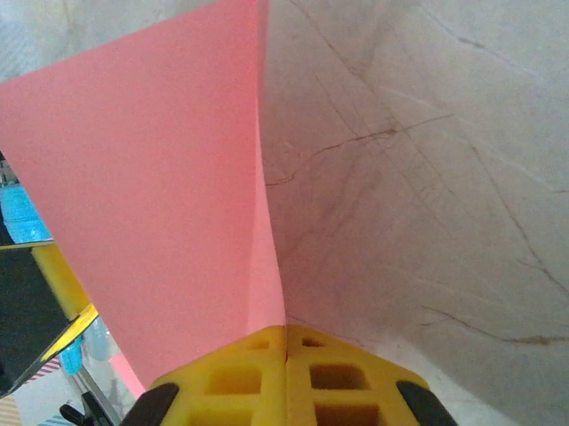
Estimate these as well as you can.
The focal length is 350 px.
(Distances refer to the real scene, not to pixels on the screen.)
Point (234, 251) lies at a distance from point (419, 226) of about 6 cm.
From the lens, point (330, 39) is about 9 cm away.
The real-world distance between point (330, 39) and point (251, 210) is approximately 5 cm.
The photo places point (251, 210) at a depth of 11 cm.
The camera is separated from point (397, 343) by 10 cm.
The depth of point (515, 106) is 7 cm.
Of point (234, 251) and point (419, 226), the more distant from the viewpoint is point (234, 251).
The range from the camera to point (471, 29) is 7 cm.
